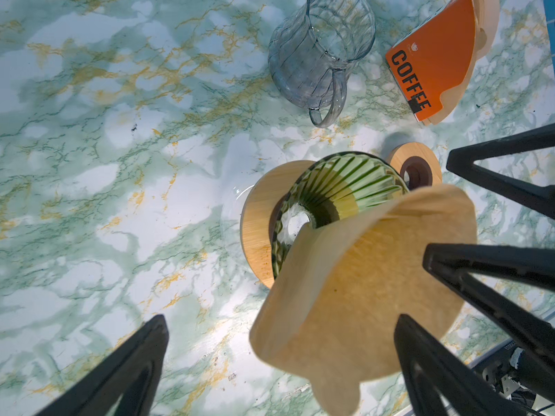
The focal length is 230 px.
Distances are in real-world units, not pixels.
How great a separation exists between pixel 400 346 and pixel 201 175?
24.3 cm

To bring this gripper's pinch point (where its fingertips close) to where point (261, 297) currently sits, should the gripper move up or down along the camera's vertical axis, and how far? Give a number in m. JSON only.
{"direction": "down", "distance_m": 0.060}

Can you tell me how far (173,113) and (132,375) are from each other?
0.815 feet

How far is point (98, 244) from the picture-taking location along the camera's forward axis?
24.8cm

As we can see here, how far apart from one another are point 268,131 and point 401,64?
0.219 metres

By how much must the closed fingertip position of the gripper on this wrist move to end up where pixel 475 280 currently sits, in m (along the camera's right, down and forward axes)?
(0.086, -0.015, 0.005)

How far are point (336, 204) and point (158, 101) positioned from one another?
224 millimetres

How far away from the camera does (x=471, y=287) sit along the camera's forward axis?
0.332 feet

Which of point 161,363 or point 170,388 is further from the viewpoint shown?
point 170,388

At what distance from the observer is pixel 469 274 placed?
0.103 m

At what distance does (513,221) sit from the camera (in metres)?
0.435

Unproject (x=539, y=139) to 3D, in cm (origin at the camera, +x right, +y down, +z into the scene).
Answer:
(15.5, -3.8, 13.3)

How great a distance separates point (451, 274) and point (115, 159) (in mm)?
299

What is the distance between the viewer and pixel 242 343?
11.69 inches

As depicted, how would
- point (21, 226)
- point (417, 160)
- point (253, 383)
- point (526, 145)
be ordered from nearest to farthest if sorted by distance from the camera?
point (526, 145) → point (21, 226) → point (253, 383) → point (417, 160)

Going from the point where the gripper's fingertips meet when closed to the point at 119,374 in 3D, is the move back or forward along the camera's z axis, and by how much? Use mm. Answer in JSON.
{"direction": "back", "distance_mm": 25}

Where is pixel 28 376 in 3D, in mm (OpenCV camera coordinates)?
(-239, 150, 238)

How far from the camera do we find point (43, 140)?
9.04 inches

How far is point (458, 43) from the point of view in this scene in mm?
261

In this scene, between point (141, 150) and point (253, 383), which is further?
point (253, 383)

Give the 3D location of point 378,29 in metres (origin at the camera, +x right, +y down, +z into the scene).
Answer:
(0.152, -0.253, 0.334)

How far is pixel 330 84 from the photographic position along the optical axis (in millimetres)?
253

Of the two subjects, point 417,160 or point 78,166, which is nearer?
point 78,166

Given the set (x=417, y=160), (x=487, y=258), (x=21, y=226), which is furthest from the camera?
(x=417, y=160)

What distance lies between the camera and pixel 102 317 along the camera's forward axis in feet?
0.831

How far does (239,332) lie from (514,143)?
0.306 m

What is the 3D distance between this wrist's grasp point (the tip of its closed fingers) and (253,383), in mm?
262
